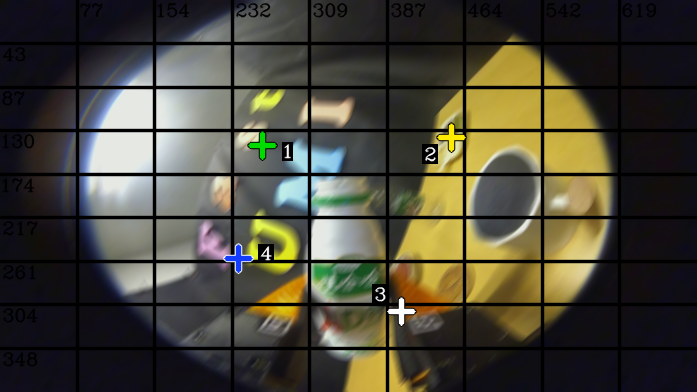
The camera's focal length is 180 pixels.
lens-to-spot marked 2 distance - 39.1 cm
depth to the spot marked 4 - 82.6 cm
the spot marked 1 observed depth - 86.7 cm
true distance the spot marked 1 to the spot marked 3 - 105.5 cm
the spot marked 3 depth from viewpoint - 7.8 cm
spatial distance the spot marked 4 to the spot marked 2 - 116.7 cm
